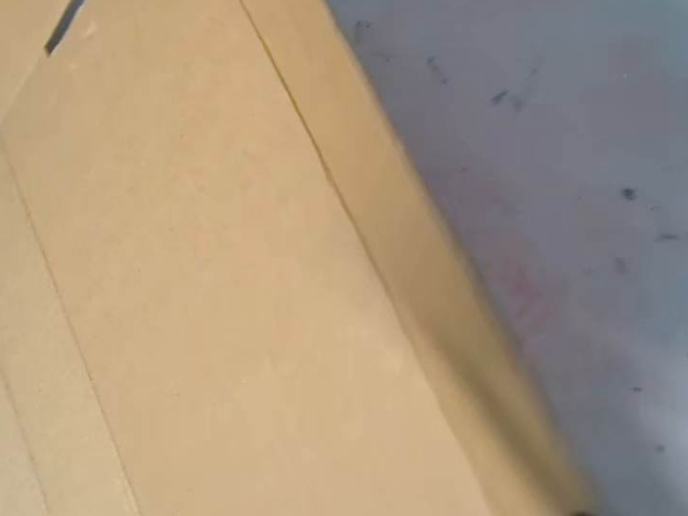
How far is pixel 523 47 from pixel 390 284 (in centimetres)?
8.7

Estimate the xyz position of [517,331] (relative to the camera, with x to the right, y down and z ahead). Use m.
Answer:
(0.054, 0.020, 0.204)

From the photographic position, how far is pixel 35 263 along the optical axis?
0.787 feet

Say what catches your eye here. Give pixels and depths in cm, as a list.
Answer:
- box (158, 231): 21.8 cm

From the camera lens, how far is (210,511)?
0.220m

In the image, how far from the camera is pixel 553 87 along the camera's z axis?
7.85 inches

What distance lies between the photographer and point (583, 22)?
196mm

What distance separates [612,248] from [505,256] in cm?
3.2

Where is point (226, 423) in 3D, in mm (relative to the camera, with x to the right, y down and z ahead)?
(-37, 49, 214)

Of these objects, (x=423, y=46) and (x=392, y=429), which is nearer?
(x=392, y=429)

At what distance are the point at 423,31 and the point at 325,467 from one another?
0.439 feet

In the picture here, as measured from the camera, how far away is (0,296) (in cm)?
24.7

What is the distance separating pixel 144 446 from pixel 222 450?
0.100 ft

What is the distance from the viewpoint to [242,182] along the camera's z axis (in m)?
0.200

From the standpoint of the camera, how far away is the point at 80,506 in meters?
0.235

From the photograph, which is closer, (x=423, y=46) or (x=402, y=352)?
(x=402, y=352)

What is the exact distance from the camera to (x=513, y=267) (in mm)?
204

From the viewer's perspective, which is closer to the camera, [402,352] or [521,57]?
[402,352]
